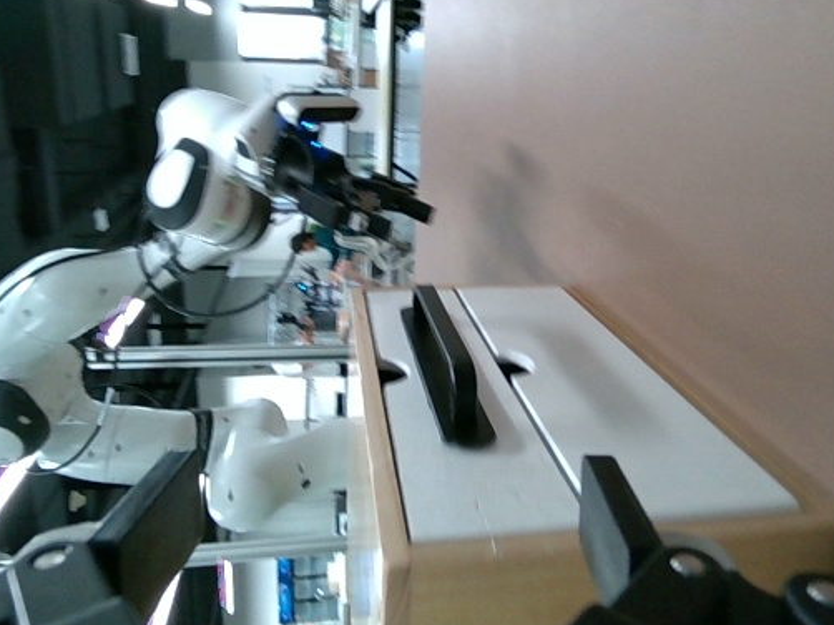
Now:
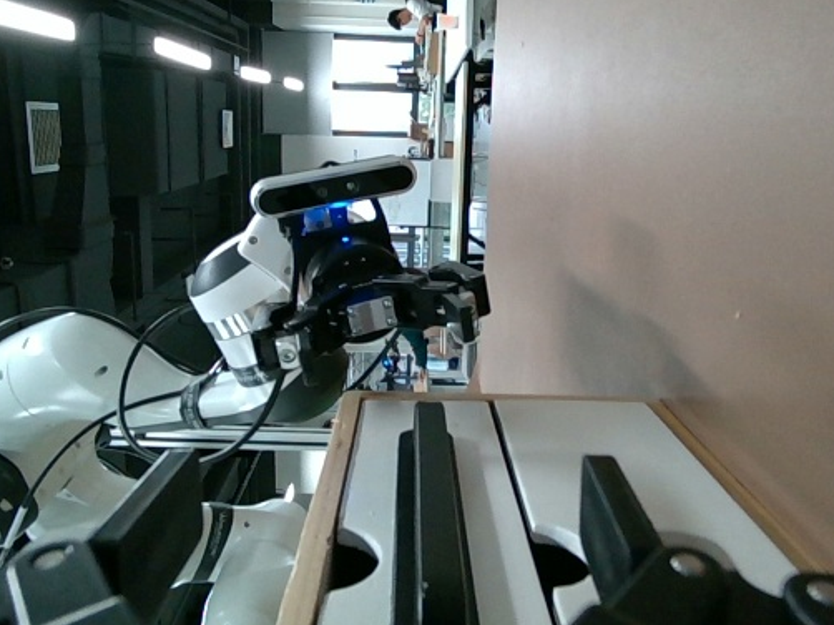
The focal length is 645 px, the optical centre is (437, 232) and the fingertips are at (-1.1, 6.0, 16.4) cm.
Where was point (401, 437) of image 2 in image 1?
[401, 311]
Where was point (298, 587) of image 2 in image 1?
[366, 385]
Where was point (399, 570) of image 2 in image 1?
[426, 374]
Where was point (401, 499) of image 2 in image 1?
[412, 342]
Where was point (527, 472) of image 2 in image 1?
[488, 326]
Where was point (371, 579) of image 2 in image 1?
[407, 380]
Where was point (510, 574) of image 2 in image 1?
[489, 377]
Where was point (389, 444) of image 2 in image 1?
[394, 315]
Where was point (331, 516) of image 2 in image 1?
[372, 352]
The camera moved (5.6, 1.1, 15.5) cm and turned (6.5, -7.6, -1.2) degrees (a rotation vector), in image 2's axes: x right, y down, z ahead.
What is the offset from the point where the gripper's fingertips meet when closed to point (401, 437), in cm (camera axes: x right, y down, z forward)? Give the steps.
Same point in image 1: (401, 311)
Lens distortion: small
Without the rotation = (401, 311) rotated by (-6.5, 7.6, 1.2) degrees = (484, 387)
Parallax in x = 484 − 401 = 83 px
Pixels from centre = 484 − 437 = 47 px
Depth = (focal length × move right − pixels from centre × move ahead) / parallax = (645 × 5.6 − 47 × 15.5) / 83 = (3612 − 728.5) / 83 = 2883.5 / 83 = 34.7 cm
Right of the camera = (x − centre x) × depth / focal length = (401 − 437) × 34.7 / 645 = -1.9 cm
Down from the camera = (y − centre y) × depth / focal length = (437 − 232) × 34.7 / 645 = 11.0 cm
From the fingertips = (right, down, depth) − fingertips = (-1.9, 11.0, 34.7) − (-1.1, 6.0, 16.4) = (-0.8, 5.0, 18.3) cm
Between the fingers? no
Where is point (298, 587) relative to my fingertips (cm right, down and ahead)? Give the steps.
Same point in image 1: (366, 385)
Lens distortion: small
Without the rotation = (366, 385) rotated by (-6.5, 7.6, 1.2) degrees = (447, 463)
Parallax in x = 447 − 298 = 149 px
Pixels from centre = 447 − 437 = 10 px
Depth = (focal length × move right − pixels from centre × move ahead) / parallax = (645 × 5.6 − 10 × 15.5) / 149 = (3612 − 155) / 149 = 3457 / 149 = 23.2 cm
Right of the camera ≈ -5.1 cm
Down from the camera ≈ 12.9 cm
From the fingertips = (right, down, depth) − fingertips = (-5.1, 12.9, 23.2) − (-1.1, 6.0, 16.4) = (-4.0, 6.9, 6.8) cm
Between the fingers? no
